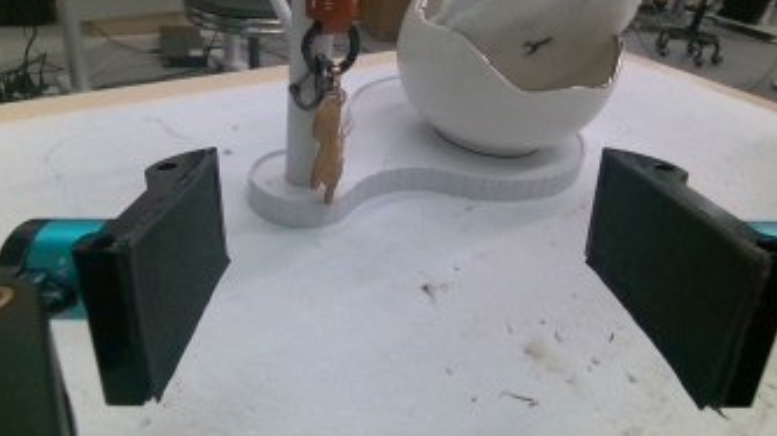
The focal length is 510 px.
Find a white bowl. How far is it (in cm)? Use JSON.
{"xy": [500, 120], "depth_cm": 28.6}
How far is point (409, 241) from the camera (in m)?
0.260
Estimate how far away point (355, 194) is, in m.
0.278
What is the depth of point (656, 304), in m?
0.087
